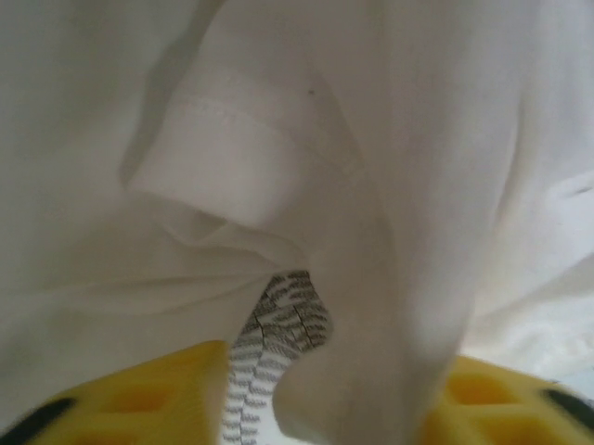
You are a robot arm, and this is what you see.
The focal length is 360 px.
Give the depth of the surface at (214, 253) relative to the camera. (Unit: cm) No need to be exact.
11
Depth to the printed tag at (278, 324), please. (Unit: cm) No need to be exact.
12
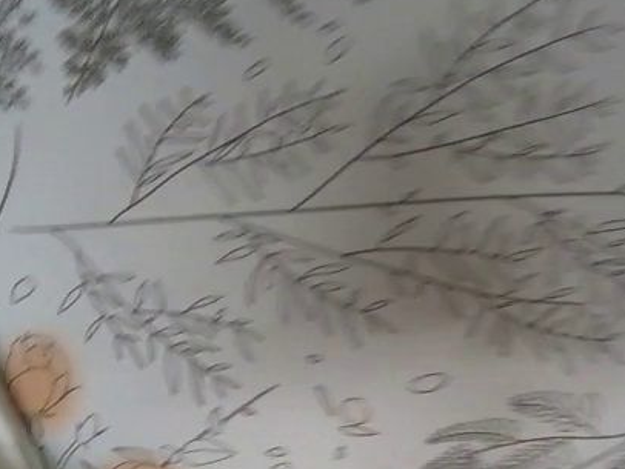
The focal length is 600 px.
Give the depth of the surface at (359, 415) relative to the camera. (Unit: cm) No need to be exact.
12
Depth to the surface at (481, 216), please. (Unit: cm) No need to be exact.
11
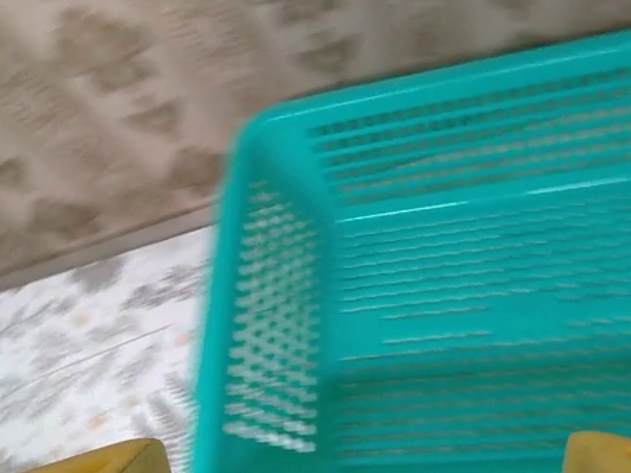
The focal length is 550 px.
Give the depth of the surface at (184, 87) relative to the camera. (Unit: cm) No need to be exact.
41
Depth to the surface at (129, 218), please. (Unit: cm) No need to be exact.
53
